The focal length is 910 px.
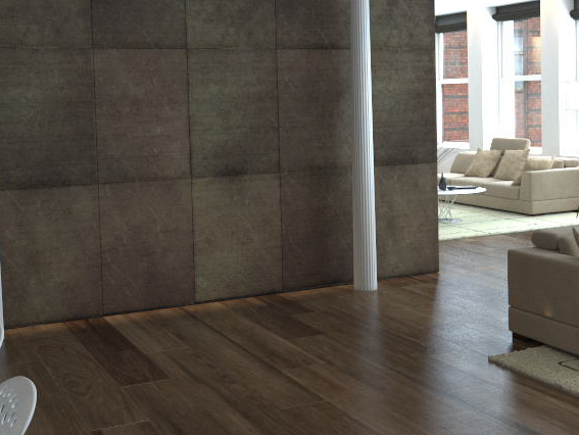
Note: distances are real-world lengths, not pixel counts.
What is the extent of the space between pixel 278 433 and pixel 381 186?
3708mm

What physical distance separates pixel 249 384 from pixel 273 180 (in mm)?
2512

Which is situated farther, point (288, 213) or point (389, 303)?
point (288, 213)

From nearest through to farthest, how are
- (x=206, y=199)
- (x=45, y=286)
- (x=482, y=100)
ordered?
(x=45, y=286), (x=206, y=199), (x=482, y=100)

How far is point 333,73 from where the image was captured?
24.6 feet

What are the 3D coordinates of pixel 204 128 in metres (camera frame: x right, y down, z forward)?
(-0.66, -0.70, 7.10)

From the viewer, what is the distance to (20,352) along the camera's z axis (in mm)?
6045

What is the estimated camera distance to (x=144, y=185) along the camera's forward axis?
22.8ft

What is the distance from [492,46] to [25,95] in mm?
9683

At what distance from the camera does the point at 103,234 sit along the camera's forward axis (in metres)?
6.87

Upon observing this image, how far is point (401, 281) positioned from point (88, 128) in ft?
9.69

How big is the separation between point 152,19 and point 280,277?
7.57 feet

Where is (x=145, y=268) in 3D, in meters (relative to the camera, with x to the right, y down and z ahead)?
(-1.10, 0.38, 7.04)

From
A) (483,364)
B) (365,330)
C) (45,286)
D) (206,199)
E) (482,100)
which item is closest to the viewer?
(483,364)

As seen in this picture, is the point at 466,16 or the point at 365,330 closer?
the point at 365,330

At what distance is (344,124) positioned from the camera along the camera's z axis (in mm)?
7605

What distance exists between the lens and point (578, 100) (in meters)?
10.7

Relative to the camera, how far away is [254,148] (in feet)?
23.9

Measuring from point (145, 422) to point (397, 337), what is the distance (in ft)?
6.60

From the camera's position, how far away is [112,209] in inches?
271

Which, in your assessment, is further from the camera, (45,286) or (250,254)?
(250,254)

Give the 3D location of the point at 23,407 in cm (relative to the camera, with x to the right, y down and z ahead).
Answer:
(-70, 50, 247)

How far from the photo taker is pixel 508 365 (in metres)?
5.32
